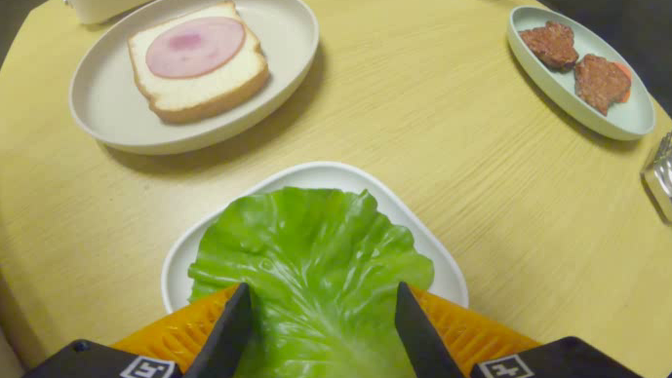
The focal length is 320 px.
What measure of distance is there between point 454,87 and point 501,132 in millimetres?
58

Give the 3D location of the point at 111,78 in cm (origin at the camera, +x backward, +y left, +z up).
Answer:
(-20.4, 18.9, 10.3)

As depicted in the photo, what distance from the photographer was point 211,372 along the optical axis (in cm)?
8.1

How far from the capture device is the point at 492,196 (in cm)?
19.1

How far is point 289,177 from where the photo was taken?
185 mm

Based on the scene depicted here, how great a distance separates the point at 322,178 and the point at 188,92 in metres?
0.112

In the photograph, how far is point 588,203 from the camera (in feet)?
0.632

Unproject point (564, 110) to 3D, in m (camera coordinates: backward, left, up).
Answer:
(-0.234, -0.214, 0.080)

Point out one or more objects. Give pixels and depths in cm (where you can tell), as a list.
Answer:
- round pink ham slice [195,46]: 20.2 cm
- round pale plate [111,97]: 19.7 cm
- white square tray [326,174]: 18.9 cm
- pale green oval dish [623,120]
- large green lettuce leaf [311,273]: 14.4 cm

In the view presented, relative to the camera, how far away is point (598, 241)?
17.9 cm

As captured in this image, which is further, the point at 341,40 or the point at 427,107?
the point at 341,40

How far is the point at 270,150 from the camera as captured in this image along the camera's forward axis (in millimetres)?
198

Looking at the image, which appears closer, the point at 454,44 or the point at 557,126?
the point at 557,126

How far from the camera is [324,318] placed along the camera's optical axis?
0.438ft

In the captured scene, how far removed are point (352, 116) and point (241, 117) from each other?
7.9 cm

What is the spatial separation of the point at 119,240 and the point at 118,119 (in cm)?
10.2

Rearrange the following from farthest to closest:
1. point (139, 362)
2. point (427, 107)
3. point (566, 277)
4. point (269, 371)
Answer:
point (427, 107)
point (566, 277)
point (269, 371)
point (139, 362)

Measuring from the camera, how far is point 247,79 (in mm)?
194
